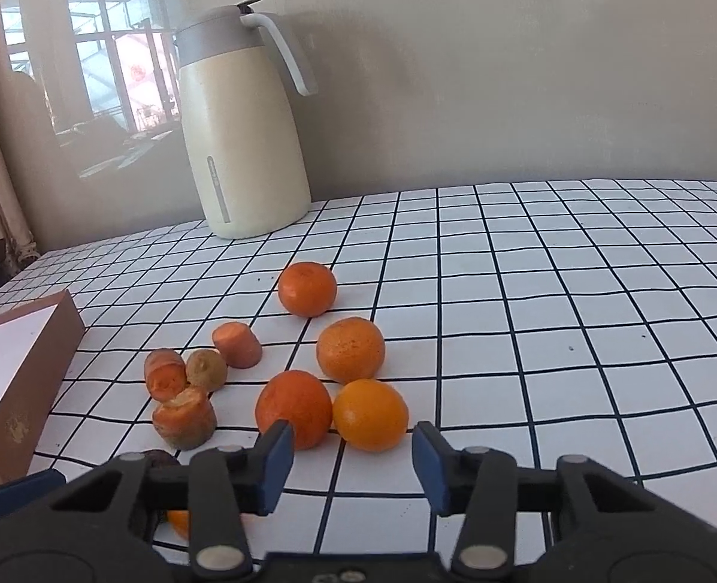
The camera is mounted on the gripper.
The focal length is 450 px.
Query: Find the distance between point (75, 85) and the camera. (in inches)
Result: approximately 22.7 in
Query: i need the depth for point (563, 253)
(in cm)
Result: approximately 35.1 cm
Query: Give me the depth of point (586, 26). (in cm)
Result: approximately 43.9 cm
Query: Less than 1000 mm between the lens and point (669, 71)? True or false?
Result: true
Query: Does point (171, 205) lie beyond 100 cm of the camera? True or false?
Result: false
